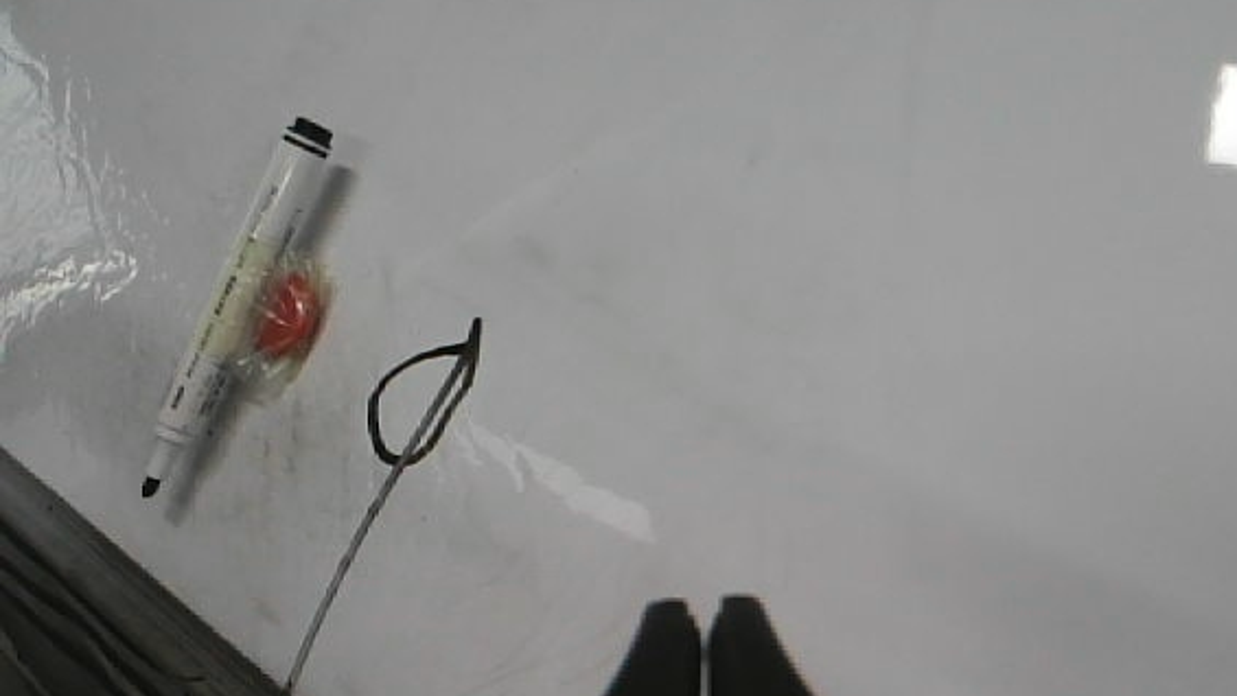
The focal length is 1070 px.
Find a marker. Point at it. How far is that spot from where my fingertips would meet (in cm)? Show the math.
Where the fingertips would meet: pixel (715, 672), depth ~ 11.7 cm
Marker: pixel (290, 187), depth ~ 37.8 cm
Ahead = object depth - fingertip depth = 37.8 - 11.7 = 26.1 cm
Right of the fingertips ~ -14.8 cm
Down from the fingertips ~ -10.0 cm
Distance = sqrt(ahead**2 + right**2 + down**2) = sqrt(26.1**2 + (-14.8)**2 + (-10.0)**2) = 31.6 cm
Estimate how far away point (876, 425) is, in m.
0.277
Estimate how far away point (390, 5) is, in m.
0.398
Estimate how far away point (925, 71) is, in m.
0.291
